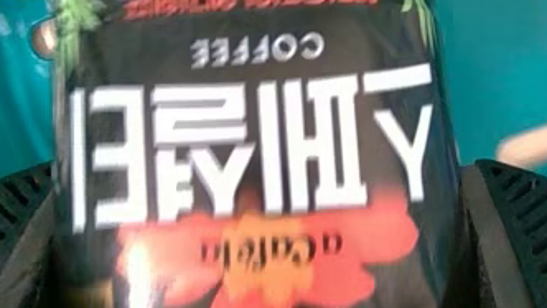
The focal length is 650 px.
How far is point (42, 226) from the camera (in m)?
0.098
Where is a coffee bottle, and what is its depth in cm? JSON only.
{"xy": [247, 81], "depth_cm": 8.7}
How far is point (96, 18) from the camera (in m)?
0.093
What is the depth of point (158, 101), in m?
0.088
